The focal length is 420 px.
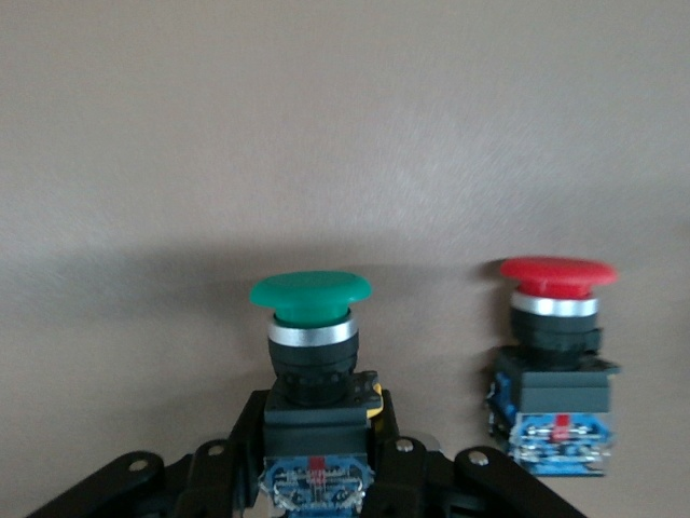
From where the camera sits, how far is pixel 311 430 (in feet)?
0.423

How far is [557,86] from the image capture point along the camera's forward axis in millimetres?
167

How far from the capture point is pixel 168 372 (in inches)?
6.75

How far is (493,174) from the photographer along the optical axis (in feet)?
0.553

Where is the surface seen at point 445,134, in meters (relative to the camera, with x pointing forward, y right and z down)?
(0.167, 0.039, -0.051)

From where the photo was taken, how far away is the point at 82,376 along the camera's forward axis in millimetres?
171

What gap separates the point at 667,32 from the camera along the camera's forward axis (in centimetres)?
16.6

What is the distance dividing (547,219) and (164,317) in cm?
16.2

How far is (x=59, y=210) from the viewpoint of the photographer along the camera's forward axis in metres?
0.166

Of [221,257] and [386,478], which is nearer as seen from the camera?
[386,478]

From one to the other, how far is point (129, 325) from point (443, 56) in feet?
0.547

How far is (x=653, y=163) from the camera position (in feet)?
0.557

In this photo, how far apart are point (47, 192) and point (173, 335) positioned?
7.6 centimetres

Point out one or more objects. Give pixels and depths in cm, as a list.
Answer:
- red-capped button (555, 275): 14.7 cm

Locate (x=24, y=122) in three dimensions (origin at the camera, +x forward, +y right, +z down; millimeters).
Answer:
(163, -128, -55)

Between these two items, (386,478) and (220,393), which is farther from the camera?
(220,393)

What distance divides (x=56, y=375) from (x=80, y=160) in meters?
0.089
